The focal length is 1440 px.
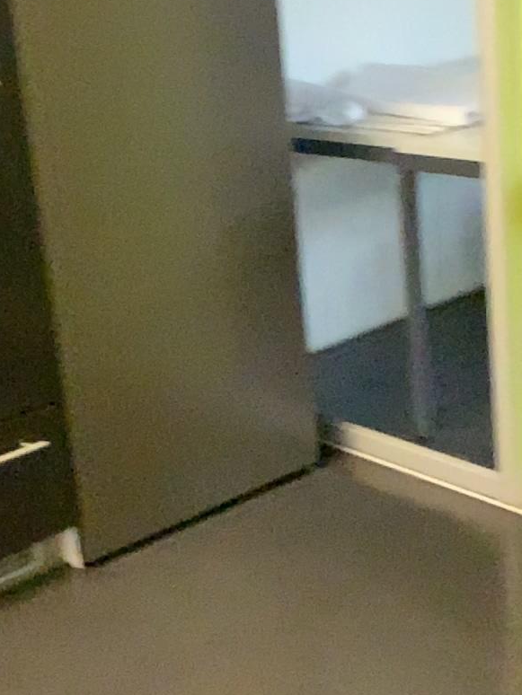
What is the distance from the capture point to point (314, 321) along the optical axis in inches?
162

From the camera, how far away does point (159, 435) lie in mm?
3089

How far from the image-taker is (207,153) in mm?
3024

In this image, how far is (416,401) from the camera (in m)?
3.75

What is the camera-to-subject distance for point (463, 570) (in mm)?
2887

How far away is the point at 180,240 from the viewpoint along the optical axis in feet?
9.91

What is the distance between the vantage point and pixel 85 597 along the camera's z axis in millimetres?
2886

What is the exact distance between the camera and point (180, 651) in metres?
2.67
